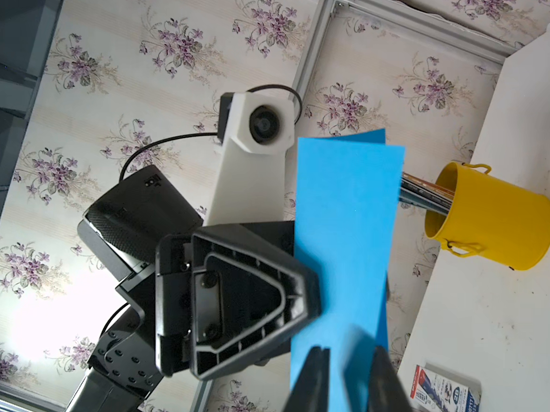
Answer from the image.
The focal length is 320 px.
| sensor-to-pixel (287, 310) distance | 125 millimetres |
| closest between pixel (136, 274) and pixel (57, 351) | Pixel (136, 274) |
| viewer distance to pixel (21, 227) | 847 millimetres |
